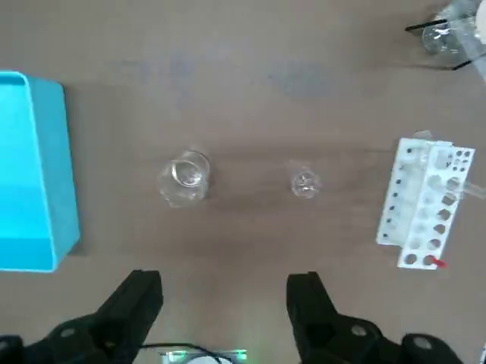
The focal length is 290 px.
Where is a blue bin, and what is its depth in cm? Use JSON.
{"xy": [29, 175], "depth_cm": 55.4}
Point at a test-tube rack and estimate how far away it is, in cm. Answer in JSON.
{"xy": [421, 204], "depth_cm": 48.6}
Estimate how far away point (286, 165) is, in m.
0.561
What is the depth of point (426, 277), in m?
0.643
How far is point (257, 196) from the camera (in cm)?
57.7
